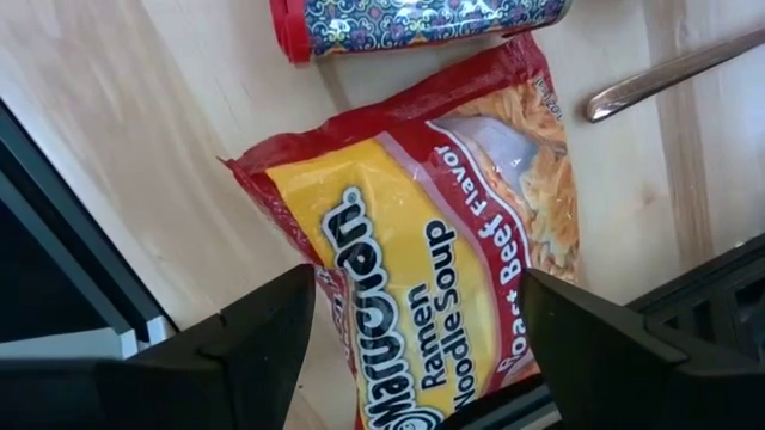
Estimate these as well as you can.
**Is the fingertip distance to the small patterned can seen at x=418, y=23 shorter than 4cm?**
Nope

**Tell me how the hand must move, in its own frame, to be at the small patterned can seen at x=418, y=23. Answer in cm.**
0.1cm to the left, then 6.8cm up, then 1.9cm forward

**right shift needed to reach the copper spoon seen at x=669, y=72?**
Yep

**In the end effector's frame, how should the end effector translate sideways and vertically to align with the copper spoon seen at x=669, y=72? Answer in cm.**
11.6cm to the right, then 5.6cm up

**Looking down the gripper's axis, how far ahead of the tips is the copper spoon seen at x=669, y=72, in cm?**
8.5cm

